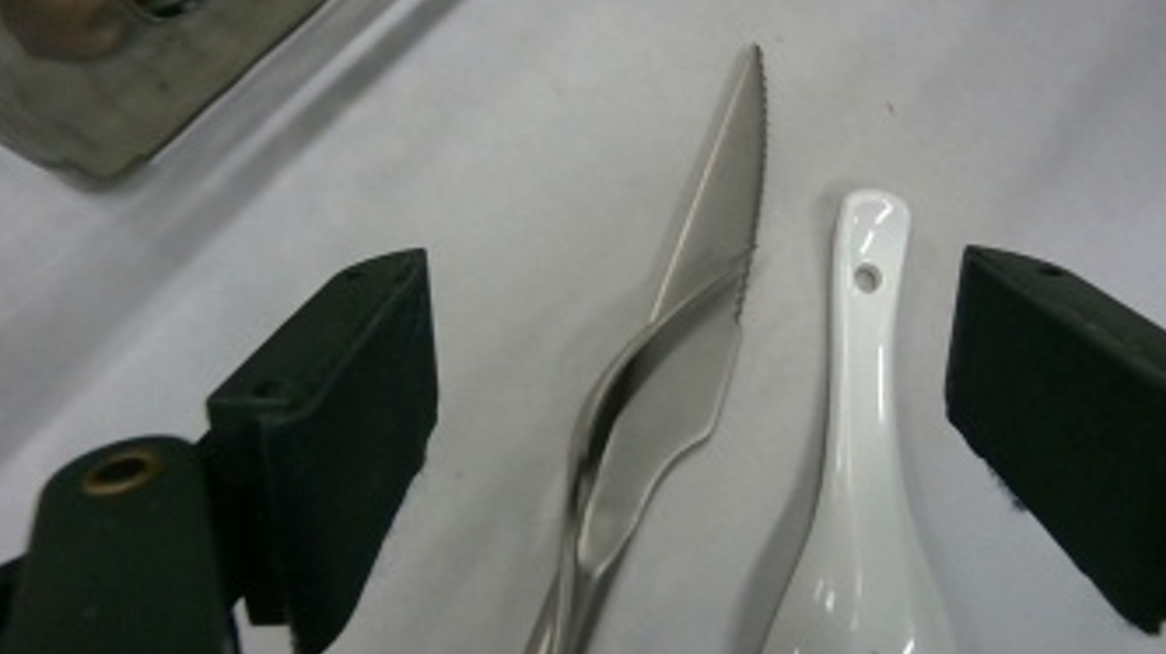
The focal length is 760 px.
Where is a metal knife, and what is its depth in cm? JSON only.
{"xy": [646, 421], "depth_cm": 16.2}
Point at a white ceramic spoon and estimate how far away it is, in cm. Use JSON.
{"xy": [859, 610], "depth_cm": 16.0}
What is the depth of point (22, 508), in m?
0.149
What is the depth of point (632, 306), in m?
0.174
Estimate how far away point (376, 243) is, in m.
0.172
